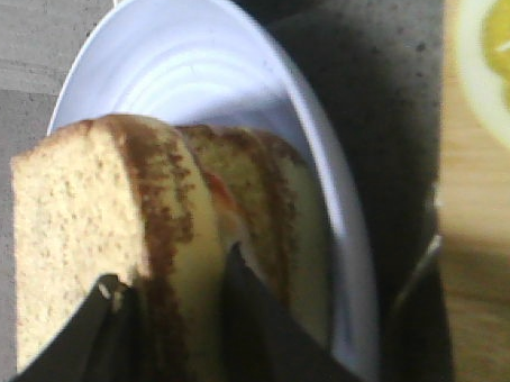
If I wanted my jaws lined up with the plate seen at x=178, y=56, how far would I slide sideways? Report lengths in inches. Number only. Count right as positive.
+0.1
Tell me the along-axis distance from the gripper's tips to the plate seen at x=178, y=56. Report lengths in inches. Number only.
4.2
